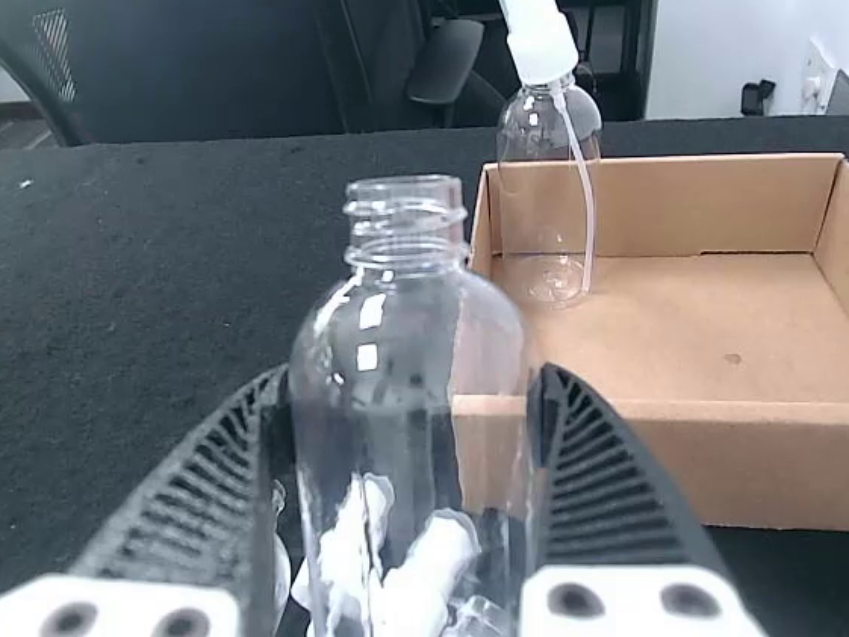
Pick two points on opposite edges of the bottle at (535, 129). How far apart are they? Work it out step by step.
Real size ≈ 4.2 cm
Endpoints: (499, 131), (600, 128)
Size in pixels = √((600 - 499)² + (131 - 128)²) = 101 px
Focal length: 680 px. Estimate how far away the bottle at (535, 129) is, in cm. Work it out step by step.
Depth = focal length · real size / size in pixels = 680 · 4.2 / 101 = 28.3 cm
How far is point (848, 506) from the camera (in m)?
0.21
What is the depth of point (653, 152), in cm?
41.8
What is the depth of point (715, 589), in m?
0.07
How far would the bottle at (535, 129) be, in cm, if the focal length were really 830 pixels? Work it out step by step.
Depth = focal length · real size / size in pixels = 830 · 4.2 / 101 = 34.5 cm
